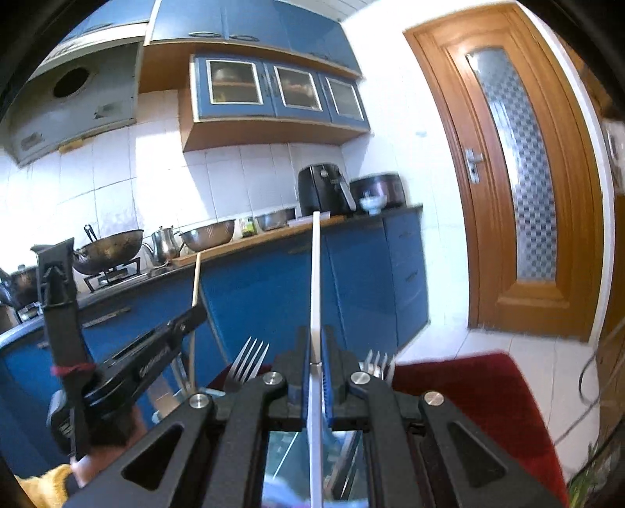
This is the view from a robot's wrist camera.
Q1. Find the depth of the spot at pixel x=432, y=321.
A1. The spot at pixel x=432, y=321 sits about 148.5 cm away.

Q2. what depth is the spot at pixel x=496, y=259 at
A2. Looks like 103.5 cm.

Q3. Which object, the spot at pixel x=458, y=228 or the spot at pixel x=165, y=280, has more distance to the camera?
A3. The spot at pixel x=458, y=228 is deeper.

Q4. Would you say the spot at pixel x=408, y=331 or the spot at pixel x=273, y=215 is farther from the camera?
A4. The spot at pixel x=408, y=331 is more distant.

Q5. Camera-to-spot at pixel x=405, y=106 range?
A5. Somewhere near 113.0 cm.

